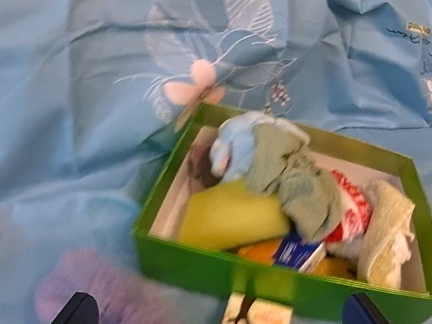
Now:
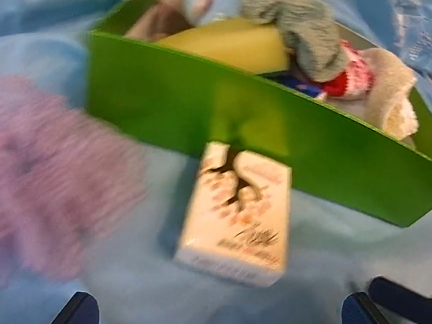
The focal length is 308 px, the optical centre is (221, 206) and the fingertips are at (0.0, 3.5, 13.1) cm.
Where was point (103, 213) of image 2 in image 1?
out of view
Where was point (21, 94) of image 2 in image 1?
[92, 265]
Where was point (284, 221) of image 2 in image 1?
out of view
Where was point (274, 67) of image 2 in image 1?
[278, 233]
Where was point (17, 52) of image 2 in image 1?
[80, 207]
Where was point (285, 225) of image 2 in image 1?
out of view
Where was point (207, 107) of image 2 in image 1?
[228, 269]
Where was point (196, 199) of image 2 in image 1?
out of view
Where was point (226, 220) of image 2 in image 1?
out of view
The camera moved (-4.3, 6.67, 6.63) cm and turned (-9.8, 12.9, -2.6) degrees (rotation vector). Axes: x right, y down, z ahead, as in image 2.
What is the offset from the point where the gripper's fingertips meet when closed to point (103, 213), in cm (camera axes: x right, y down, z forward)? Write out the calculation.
Same point in image 1: out of view, so can't triangulate
Estimated depth ≈ 12.7 cm
Right of the camera ≈ -5.1 cm
Down from the camera ≈ 0.3 cm
From the fingertips = (right, down, depth) − fingertips = (-5.1, 0.3, 12.7) − (0.0, 3.5, 13.1) = (-5.1, -3.2, -0.4) cm
If I closed now, would that point be between the fingertips? no
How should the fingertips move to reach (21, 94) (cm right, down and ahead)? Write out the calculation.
Same point in image 1: (92, 265)
Lens distortion: too large to triangulate
Estimated depth ≈ 13.2 cm
Right of the camera ≈ -10.7 cm
Down from the camera ≈ -6.0 cm
From the fingertips = (right, down, depth) − fingertips = (-10.7, -6.0, 13.2) − (0.0, 3.5, 13.1) = (-10.7, -9.5, 0.1) cm
If I closed now, would that point be between the fingertips? no
